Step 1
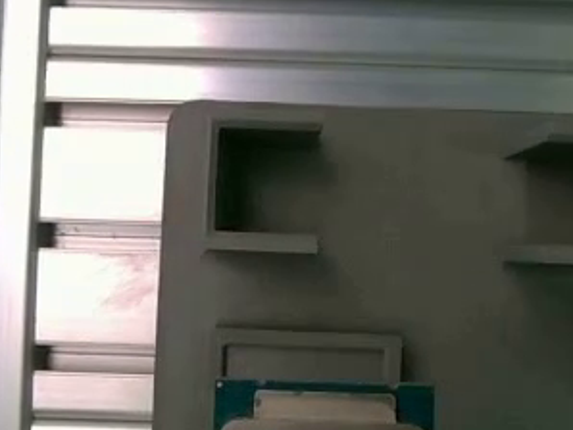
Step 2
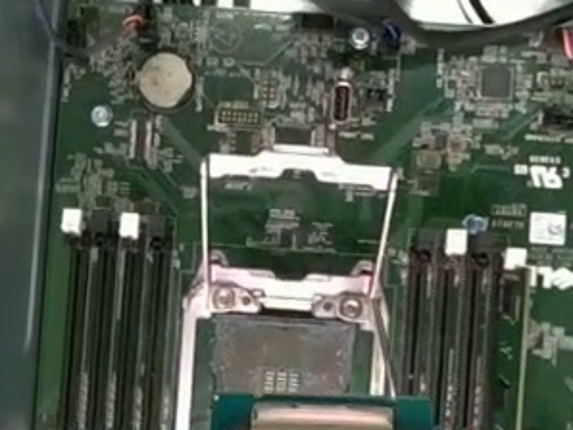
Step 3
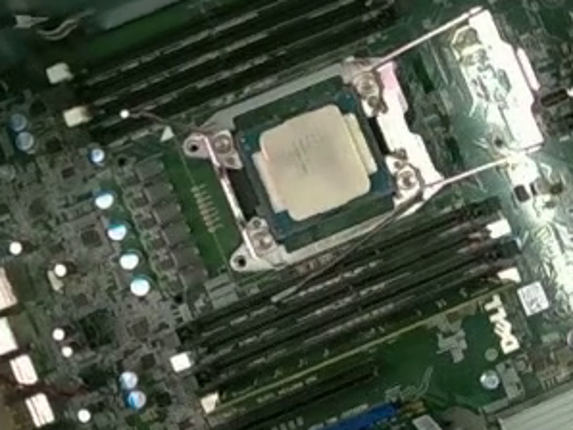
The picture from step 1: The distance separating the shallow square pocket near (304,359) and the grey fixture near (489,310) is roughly 6.1 centimetres.
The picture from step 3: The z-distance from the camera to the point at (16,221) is 33.8 centimetres.
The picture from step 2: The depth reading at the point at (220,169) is 23.8 centimetres.
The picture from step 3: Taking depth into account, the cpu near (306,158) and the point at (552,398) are 15.2 centimetres apart.
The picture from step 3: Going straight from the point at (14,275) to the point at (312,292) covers 13.2 centimetres.
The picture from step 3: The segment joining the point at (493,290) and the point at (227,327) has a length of 12.0 centimetres.
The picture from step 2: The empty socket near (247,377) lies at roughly 28.1 centimetres from the camera.
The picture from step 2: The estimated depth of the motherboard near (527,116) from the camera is 28.5 centimetres.
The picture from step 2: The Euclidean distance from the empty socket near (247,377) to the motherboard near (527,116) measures 14.2 centimetres.
